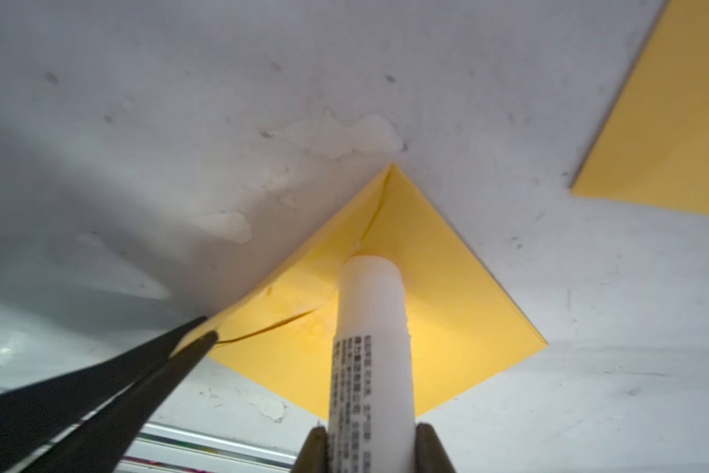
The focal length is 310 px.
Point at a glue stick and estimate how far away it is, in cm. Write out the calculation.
Position in the image: (370, 330)
Endpoints: (329, 403), (414, 403)
Span in the image = 414 - 329 = 85 px
Actual span ~ 2.3 cm
Depth = focal length * actual span / span in the image = 310 * 2.3 / 85 = 8.4 cm
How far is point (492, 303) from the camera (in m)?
0.12
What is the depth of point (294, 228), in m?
0.10
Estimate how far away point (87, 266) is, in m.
0.11
